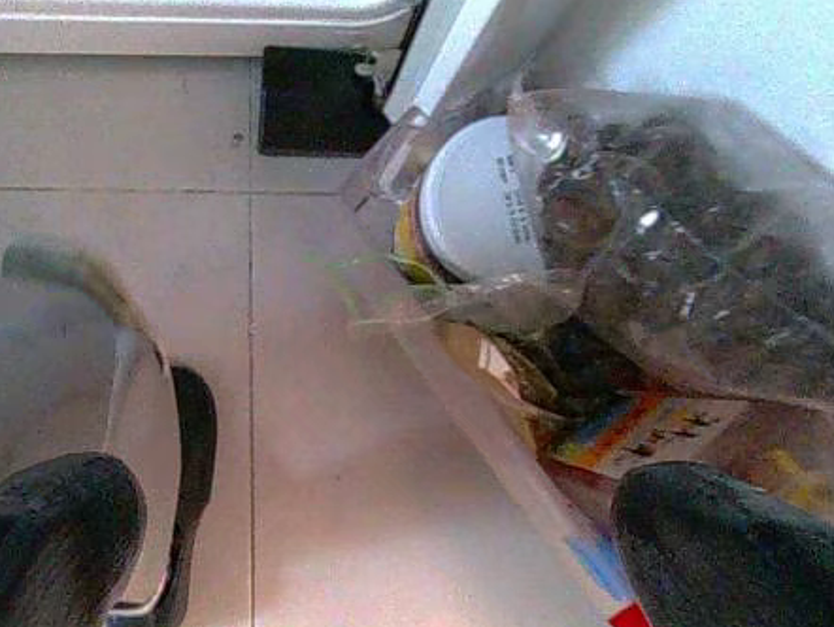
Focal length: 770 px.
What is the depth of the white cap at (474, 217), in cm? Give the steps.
Real span ≈ 6.5 cm
Endpoints: (454, 136), (488, 275)
Apparent span = √((488 − 454)² + (275 − 136)²) = 143 px
Distance = focal length × real span ÷ apparent span = 770 × 6.5 ÷ 143 = 35.0 cm
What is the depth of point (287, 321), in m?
0.584
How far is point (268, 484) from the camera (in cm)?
58.2
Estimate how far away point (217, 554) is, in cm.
57.7
